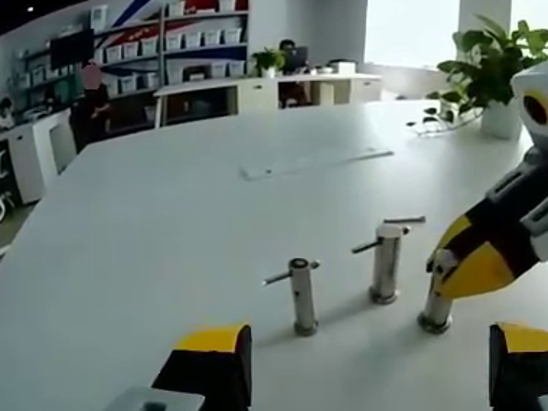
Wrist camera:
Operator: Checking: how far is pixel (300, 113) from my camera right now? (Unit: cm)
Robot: 99.0
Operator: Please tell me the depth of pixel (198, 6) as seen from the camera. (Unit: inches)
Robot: 172.5
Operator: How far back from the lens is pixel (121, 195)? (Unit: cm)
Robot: 48.3
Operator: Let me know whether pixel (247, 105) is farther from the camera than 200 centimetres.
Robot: Yes
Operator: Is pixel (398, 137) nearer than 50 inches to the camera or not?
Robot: Yes
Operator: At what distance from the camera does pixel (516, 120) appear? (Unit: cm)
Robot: 60.9
